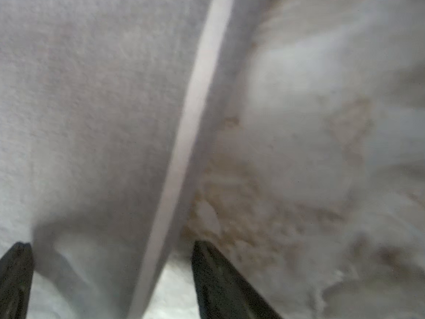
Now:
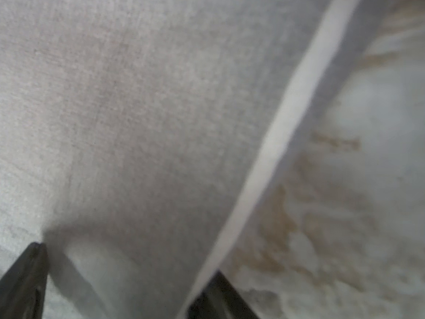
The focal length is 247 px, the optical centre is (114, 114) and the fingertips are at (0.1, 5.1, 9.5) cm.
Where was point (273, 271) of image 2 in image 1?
[187, 237]
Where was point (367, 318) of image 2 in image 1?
[262, 269]
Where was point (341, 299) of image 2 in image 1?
[240, 255]
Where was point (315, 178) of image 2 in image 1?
[210, 152]
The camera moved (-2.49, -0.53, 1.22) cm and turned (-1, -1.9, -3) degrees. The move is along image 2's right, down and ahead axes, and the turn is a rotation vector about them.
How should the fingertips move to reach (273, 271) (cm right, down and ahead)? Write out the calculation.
Same point in image 1: (187, 237)
Lens distortion: small
Without the rotation = (187, 237) rotated by (1, 1.9, 3) degrees = (189, 237)
Parallax in x = 189 − 273 = -84 px
Pixels from centre = 189 − 114 = 75 px
Depth = (focal length × move right − pixels from centre × move ahead) / parallax = (247 × (-2.49) − 75 × 1.22) / (-84) = (-615.03 − 91.5) / (-84) = -706.53 / (-84) = 8.4 cm
Right of the camera ≈ 5.4 cm
Down from the camera ≈ 5.0 cm
From the fingertips = (right, down, depth) − fingertips = (5.4, 5.0, 8.4) − (0.1, 5.1, 9.5) = (5.3, -0.1, -1.1) cm
Would closing now pinch that exact spot? no
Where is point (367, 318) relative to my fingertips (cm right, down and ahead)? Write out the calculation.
Same point in image 1: (262, 269)
Lens distortion: small
Without the rotation = (262, 269) rotated by (1, 1.9, 3) degrees = (263, 274)
Parallax in x = 263 − 367 = -104 px
Pixels from centre = 263 − 114 = 149 px
Depth = (focal length × move right − pixels from centre × move ahead) / parallax = (247 × (-2.49) − 149 × 1.22) / (-104) = (-615.03 − 181.78) / (-104) = -796.81 / (-104) = 7.7 cm
Right of the camera ≈ 7.9 cm
Down from the camera ≈ 5.9 cm
From the fingertips = (right, down, depth) − fingertips = (7.9, 5.9, 7.7) − (0.1, 5.1, 9.5) = (7.8, 0.8, -1.8) cm
Would closing now pinch that exact spot? no
